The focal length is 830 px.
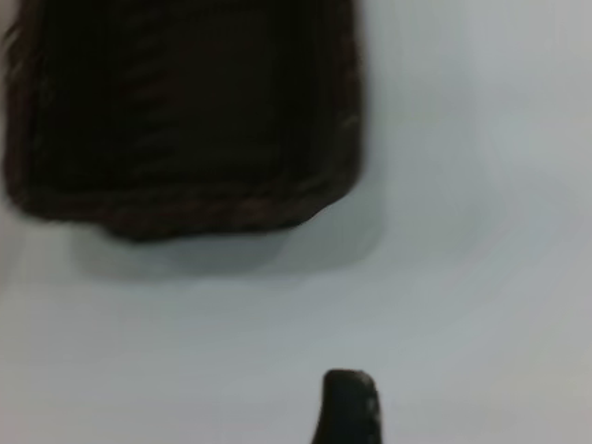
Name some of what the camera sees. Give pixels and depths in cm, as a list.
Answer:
- black basket (186, 58): 56.1 cm

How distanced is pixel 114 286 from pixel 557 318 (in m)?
0.260

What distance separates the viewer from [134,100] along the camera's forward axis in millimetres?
551

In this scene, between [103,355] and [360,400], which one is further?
[103,355]

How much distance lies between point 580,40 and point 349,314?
0.764ft

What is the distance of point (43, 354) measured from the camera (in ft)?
1.644

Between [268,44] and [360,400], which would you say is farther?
[268,44]

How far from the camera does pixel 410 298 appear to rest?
485 mm

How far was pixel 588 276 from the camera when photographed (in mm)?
477

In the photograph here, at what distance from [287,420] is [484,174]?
0.618 feet

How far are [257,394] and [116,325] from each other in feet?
0.319

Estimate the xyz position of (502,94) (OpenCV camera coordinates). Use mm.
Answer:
(130, -80, 531)

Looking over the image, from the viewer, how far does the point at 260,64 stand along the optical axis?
0.554m

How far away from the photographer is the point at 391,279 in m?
0.491

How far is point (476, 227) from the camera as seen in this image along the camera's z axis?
1.631ft

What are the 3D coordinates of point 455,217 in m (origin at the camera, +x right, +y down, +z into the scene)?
(0.095, -0.003, 0.501)

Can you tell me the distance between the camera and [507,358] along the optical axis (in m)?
0.465
